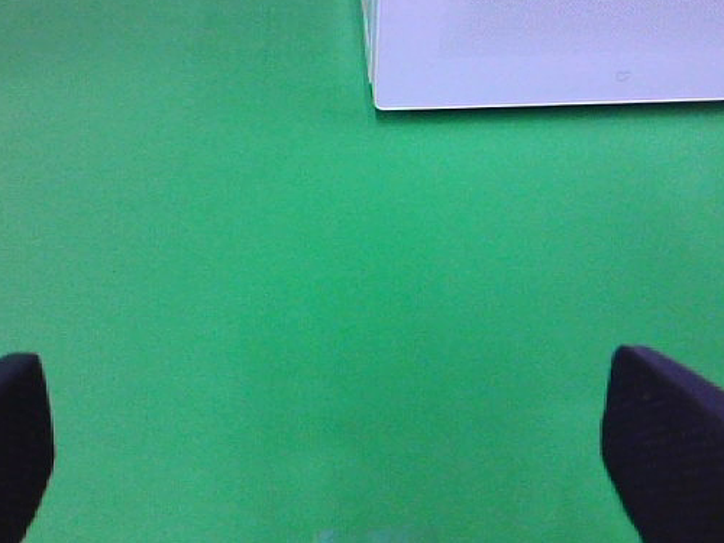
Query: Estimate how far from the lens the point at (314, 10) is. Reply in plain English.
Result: Looks like 0.646 metres.
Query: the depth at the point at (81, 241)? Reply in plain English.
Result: Approximately 0.476 metres.
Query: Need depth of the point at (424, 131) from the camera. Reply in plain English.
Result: I'd estimate 0.544 metres.
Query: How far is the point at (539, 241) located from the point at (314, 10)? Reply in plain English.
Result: Roughly 0.321 metres.
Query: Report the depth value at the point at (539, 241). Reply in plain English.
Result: I'd say 0.478 metres.
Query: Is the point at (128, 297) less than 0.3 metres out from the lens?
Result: no
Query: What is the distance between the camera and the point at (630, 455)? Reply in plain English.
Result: Around 0.118 metres.
